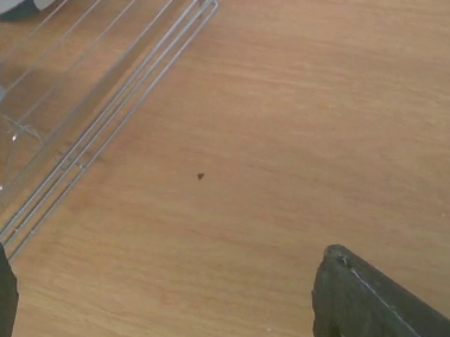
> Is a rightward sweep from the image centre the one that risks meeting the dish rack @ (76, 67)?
no
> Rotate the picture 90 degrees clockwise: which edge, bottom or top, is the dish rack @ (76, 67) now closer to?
top
